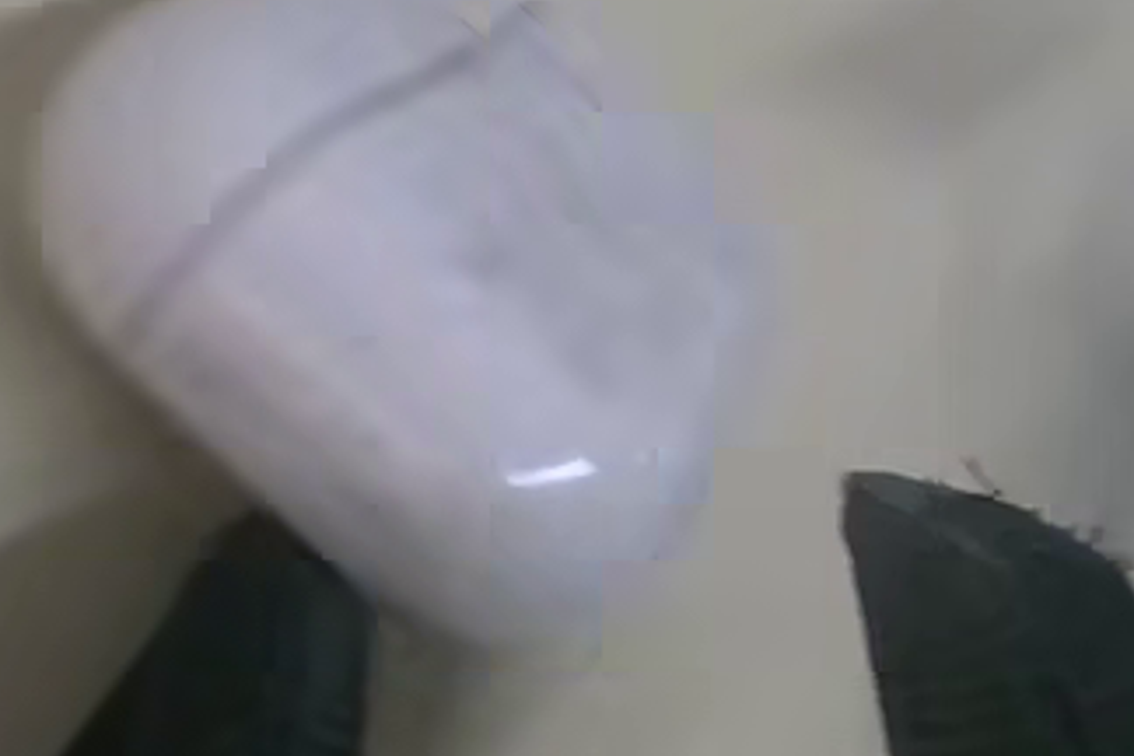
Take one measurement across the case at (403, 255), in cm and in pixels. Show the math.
Physical size ≈ 4.3 cm
Opposite edges: (128, 22), (697, 503)
Size in pixels = √((697 - 128)² + (503 - 22)²) = 745 px
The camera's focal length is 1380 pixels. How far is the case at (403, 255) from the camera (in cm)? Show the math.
Depth = focal length · physical size / size in pixels = 1380 · 4.3 / 745 = 8.0 cm
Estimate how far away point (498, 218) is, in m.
0.082
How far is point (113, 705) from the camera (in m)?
0.066
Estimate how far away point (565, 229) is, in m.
0.087
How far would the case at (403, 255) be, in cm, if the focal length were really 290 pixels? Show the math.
Depth = focal length · physical size / size in pixels = 290 · 4.3 / 745 = 1.7 cm
